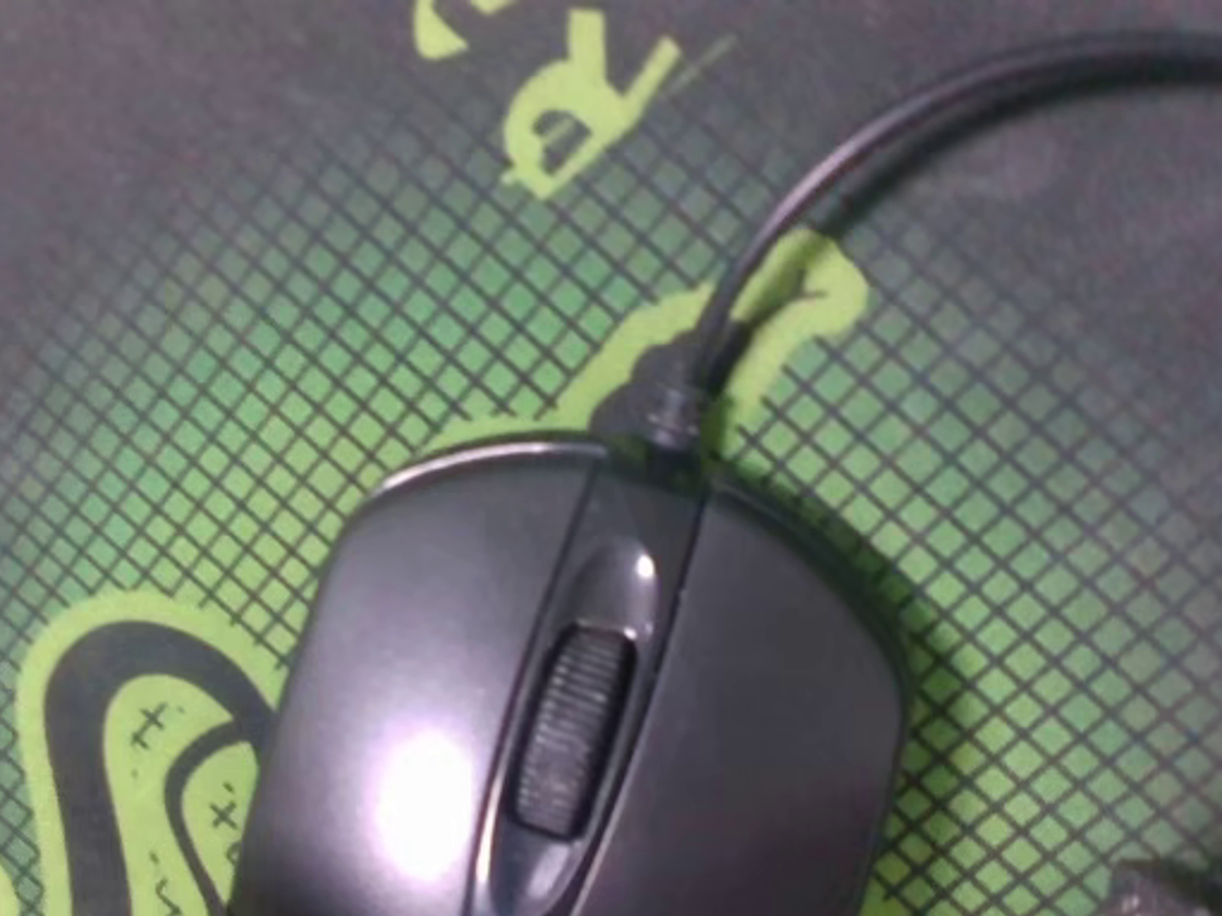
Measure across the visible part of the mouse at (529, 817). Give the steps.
Real size ≈ 5.8 cm
Edges: (262, 758), (862, 891)
Apparent size = sqrt((862 - 262)^2 + (891 - 758)^2) = 615 px
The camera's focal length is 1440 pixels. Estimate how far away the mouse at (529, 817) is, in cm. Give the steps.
Depth = focal length * real size / apparent size = 1440 * 5.8 / 615 = 13.6 cm
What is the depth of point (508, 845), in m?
0.13
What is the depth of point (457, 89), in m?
0.14
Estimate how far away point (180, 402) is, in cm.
16.1
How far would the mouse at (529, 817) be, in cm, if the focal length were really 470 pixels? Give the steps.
Depth = focal length * real size / apparent size = 470 * 5.8 / 615 = 4.4 cm
